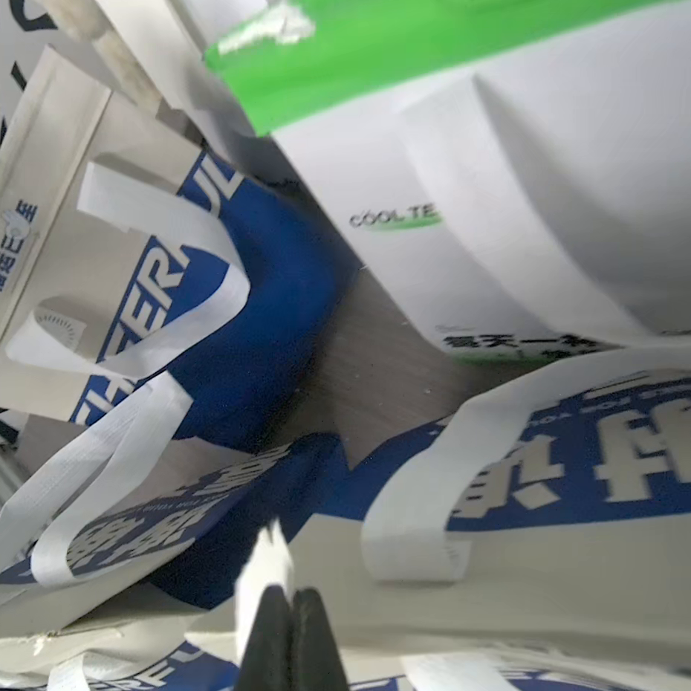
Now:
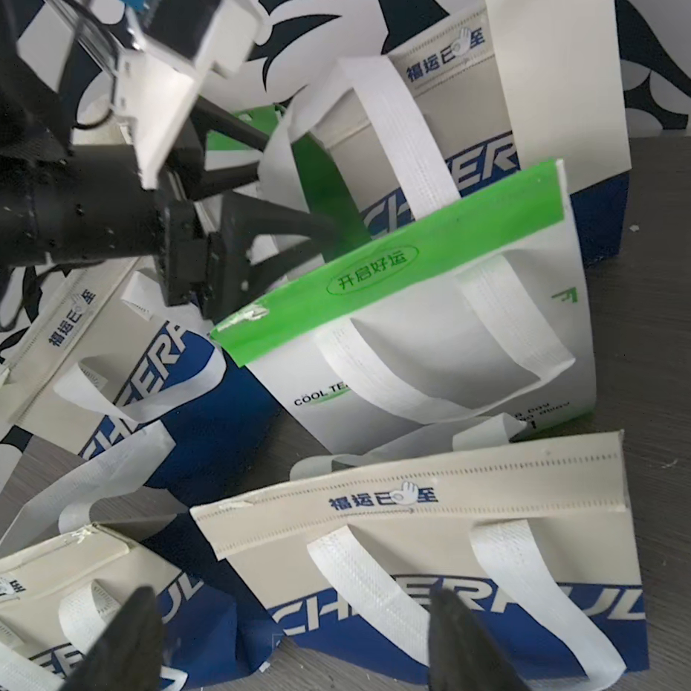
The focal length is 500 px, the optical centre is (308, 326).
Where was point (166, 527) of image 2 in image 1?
[183, 560]
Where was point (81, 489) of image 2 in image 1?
[82, 467]
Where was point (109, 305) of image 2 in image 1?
[62, 220]
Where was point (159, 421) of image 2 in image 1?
[166, 372]
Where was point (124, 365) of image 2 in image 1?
[105, 301]
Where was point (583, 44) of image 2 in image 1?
out of view
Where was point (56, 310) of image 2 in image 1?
out of view
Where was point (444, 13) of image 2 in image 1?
out of view
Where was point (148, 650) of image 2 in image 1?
on the gripper
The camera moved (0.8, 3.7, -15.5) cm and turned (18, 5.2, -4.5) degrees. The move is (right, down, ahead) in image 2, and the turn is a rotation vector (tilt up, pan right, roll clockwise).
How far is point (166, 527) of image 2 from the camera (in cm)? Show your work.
In image 1: (183, 560)
Lens distortion: small, but non-square pixels can throw off triangulation
Depth by eye ≈ 34.2 cm
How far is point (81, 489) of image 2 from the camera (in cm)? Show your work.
In image 1: (82, 467)
Lens distortion: small, but non-square pixels can throw off triangulation
Depth by eye ≈ 41.3 cm
